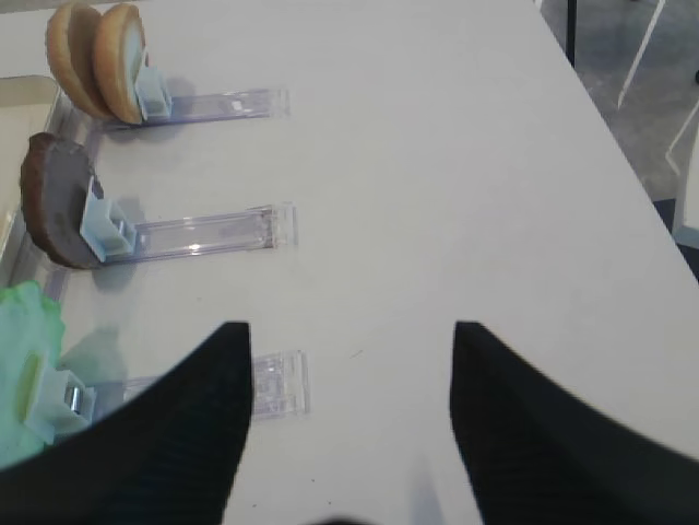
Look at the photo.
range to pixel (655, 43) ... 182.9 centimetres
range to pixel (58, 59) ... 40.4 centimetres
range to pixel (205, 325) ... 35.7 centimetres
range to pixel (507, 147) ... 44.3 centimetres
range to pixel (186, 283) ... 37.7 centimetres
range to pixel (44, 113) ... 49.5 centimetres
